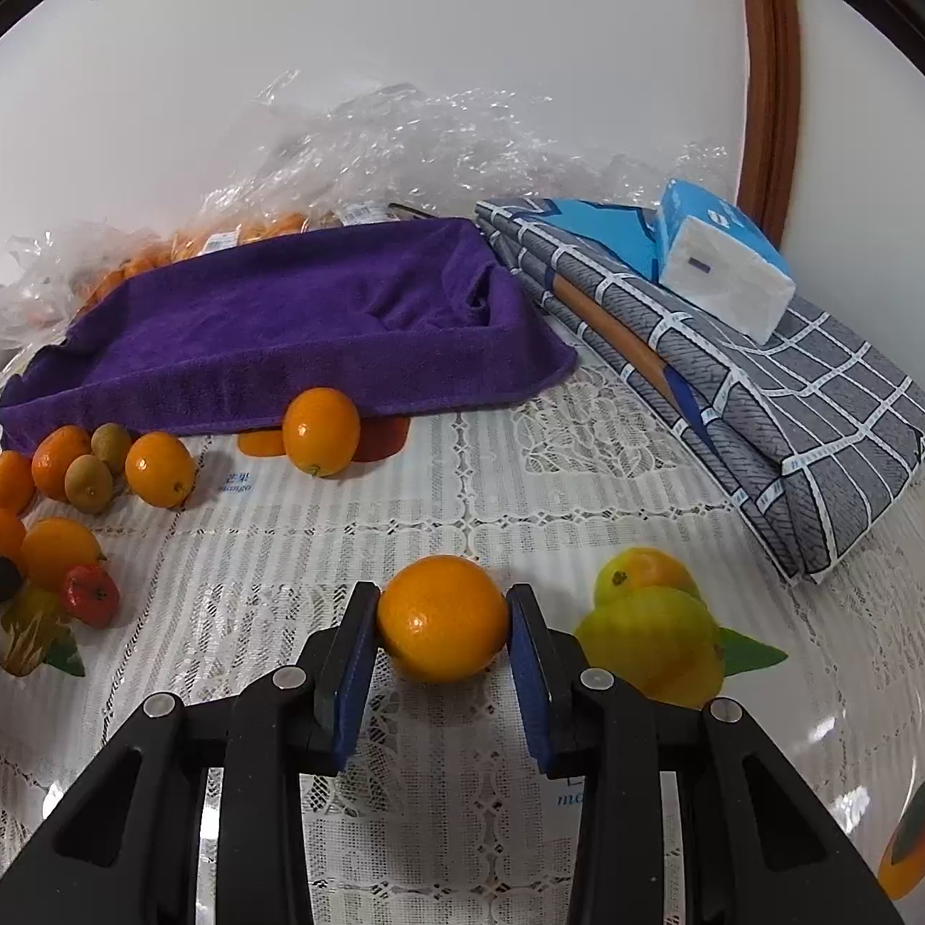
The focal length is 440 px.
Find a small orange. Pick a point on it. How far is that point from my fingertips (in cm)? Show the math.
Where the fingertips would meet: pixel (447, 605), depth ≈ 12.9 cm
Small orange: pixel (442, 617), depth ≈ 9.8 cm
Ahead = object depth - fingertip depth = 9.8 - 12.9 = -3.1 cm
Right of the fingertips ≈ -0.1 cm
Down from the fingertips ≈ -0.6 cm
Straight-line distance = √(ahead² + right² + down²) = √((-3.1)² + (-0.1)² + (-0.6)²) = 3.2 cm
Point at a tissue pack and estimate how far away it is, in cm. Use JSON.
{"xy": [723, 256], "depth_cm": 19.8}
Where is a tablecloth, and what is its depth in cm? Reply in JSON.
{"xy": [423, 783], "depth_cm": 9.5}
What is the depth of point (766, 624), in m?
0.118
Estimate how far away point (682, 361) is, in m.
0.162
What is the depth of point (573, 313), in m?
0.232
